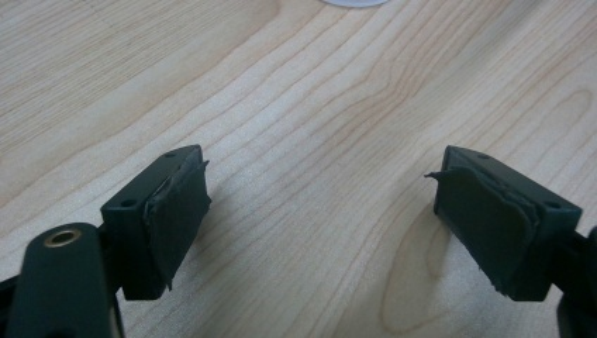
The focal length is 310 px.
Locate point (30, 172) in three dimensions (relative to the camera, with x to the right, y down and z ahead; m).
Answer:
(-0.094, 0.001, 0.107)

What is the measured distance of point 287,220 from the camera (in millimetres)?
100

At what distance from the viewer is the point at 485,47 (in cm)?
13.3

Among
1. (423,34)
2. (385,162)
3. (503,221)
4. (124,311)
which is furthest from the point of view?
(423,34)

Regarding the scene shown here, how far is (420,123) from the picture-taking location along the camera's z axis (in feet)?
0.381

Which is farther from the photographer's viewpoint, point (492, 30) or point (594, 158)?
point (492, 30)

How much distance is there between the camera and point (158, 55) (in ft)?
0.426

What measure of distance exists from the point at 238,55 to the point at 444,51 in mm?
89

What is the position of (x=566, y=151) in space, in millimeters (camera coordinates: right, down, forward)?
(99, -6, 111)

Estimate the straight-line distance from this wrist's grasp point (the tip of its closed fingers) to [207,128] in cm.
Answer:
4.9

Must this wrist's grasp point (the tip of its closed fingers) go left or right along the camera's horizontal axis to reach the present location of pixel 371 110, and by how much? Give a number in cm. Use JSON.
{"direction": "right", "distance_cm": 1.8}

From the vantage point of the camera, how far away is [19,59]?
12.9 centimetres

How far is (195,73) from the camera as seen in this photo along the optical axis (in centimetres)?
12.6

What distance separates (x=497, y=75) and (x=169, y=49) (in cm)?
13.9

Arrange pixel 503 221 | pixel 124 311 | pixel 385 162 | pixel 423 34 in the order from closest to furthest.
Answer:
pixel 503 221 → pixel 124 311 → pixel 385 162 → pixel 423 34

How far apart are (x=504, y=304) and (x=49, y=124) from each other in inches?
6.61

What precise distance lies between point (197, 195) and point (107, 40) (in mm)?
99

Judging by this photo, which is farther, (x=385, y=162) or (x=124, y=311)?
(x=385, y=162)

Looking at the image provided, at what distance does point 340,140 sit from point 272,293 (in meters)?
0.058

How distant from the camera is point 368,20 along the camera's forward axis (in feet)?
0.457

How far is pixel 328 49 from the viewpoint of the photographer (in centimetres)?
13.2

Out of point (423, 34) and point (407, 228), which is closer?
point (407, 228)

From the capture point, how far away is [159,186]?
0.222ft

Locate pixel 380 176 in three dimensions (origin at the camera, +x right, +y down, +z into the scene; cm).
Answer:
(2.9, 0.3, 10.7)

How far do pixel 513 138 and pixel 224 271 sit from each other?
113 mm

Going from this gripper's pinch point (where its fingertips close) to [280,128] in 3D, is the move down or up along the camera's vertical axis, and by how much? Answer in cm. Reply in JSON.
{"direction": "up", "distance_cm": 2.2}

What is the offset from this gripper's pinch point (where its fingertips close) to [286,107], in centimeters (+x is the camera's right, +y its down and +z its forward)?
(-1.5, -3.0, 0.6)
